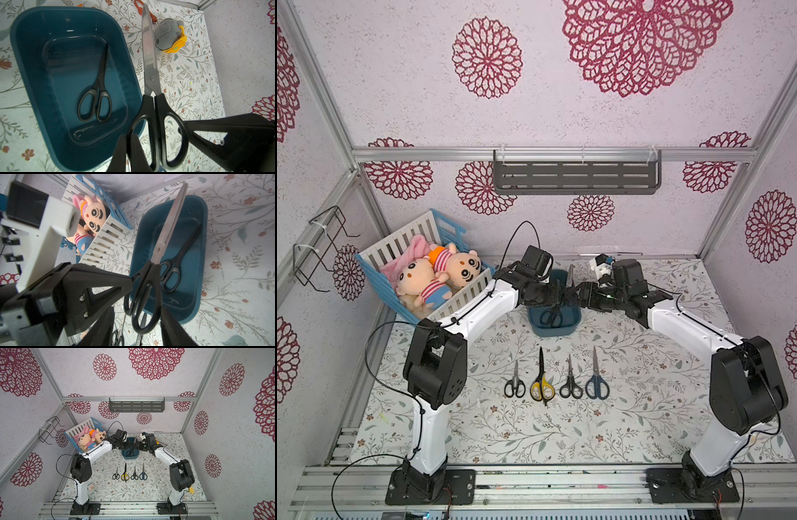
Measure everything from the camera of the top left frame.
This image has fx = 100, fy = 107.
Relative move from jaws to the storage box near (28, 62)? Answer in m. -> 0.156 to the left, then 0.051 up, then 0.083 forward
